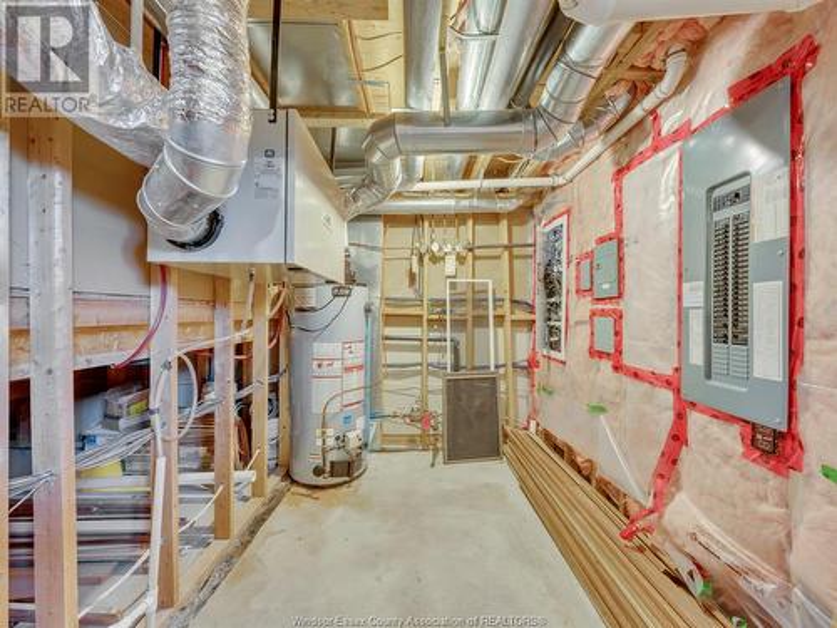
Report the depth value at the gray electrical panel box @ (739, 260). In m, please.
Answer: 1.63
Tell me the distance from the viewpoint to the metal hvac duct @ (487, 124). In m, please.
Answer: 2.16
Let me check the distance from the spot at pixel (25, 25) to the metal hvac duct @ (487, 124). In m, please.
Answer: 1.62
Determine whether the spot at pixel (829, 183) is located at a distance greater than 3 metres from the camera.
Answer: no
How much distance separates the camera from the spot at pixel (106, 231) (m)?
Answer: 1.57
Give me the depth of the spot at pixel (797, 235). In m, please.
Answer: 1.43
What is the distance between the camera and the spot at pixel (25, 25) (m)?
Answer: 1.04
